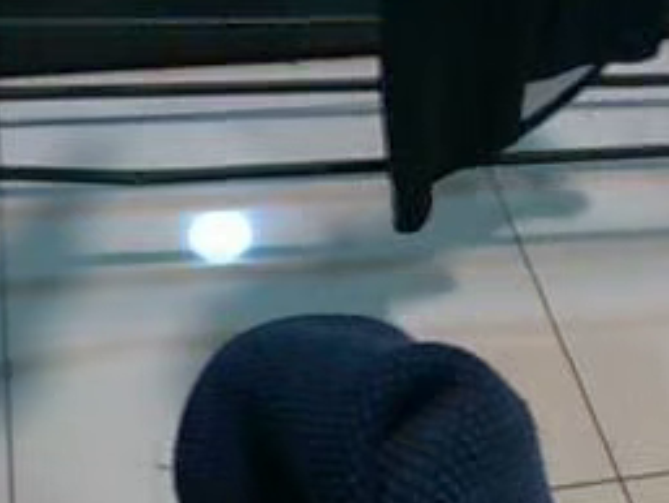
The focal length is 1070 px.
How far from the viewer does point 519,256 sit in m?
1.13

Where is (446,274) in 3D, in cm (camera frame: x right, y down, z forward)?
(11.8, 2.6, 109.7)

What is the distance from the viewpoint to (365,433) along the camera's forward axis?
93mm

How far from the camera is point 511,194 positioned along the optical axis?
46.87 inches

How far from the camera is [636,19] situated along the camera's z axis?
88.0cm

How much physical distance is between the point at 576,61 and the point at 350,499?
0.86 metres

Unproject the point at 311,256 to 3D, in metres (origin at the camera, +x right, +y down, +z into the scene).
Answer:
(-0.022, 0.007, 1.094)

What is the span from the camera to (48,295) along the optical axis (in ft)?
3.36

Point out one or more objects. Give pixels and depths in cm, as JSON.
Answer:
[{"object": "garment", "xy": [365, 441], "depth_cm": 9.2}]

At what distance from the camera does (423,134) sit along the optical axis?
0.85m

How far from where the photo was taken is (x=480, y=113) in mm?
904

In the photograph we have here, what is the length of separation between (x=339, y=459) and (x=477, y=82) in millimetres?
807

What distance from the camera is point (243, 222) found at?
3.660 ft
